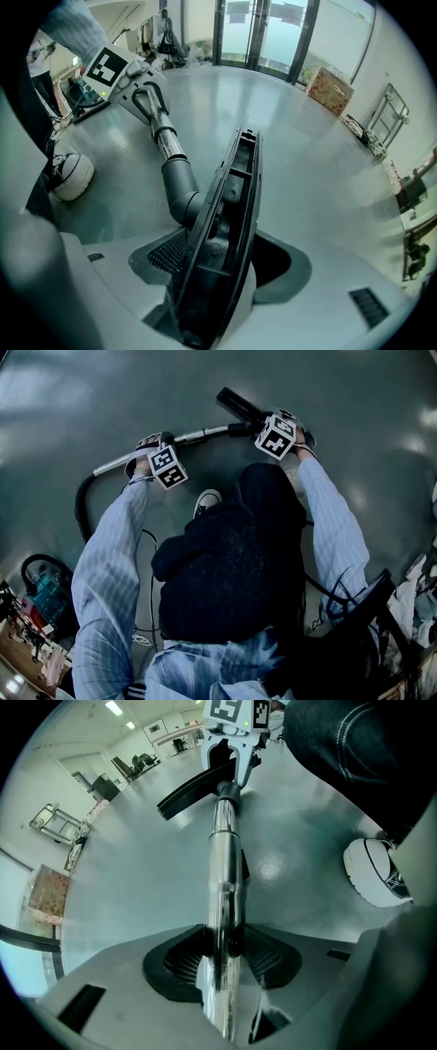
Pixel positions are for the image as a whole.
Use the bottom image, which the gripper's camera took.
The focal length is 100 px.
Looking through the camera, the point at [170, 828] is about 20.1 centimeters away.
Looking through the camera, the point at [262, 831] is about 15.3 centimeters away.
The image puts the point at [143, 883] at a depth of 16.5 centimeters.
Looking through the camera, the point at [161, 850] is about 18.3 centimeters away.
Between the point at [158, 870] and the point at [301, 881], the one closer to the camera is the point at [301, 881].
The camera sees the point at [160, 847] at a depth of 18.6 centimeters.
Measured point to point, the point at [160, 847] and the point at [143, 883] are 7.6 centimeters apart.
